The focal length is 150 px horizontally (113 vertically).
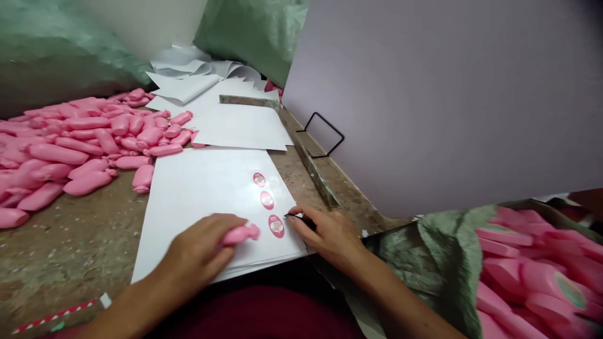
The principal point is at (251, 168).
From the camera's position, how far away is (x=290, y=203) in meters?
0.296

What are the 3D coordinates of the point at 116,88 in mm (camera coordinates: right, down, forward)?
(-461, -365, 503)

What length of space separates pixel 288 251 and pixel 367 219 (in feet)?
0.620

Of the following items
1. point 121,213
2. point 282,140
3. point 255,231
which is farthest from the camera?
point 282,140

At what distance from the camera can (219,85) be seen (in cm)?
61.0

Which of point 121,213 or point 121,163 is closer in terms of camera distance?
point 121,213

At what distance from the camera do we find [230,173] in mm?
331

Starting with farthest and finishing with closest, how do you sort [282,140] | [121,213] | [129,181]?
[282,140] > [129,181] > [121,213]

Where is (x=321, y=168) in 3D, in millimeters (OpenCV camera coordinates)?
(181, -4, 379)

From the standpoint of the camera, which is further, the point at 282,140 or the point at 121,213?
the point at 282,140

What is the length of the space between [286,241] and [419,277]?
0.763 feet

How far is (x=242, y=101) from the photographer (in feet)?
1.805

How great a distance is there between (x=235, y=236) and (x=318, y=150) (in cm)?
36.5

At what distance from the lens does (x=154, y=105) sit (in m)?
0.512

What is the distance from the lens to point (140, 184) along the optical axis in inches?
12.08

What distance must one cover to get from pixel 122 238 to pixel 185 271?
193 mm

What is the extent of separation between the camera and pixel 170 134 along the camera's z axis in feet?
1.277

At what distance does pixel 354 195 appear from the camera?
1.081 feet

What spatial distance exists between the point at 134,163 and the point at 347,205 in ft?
1.604

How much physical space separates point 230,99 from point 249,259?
62.2cm

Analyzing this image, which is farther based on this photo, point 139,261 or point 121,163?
point 121,163

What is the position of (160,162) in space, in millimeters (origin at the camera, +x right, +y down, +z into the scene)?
(-214, -21, 349)

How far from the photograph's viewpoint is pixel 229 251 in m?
0.190
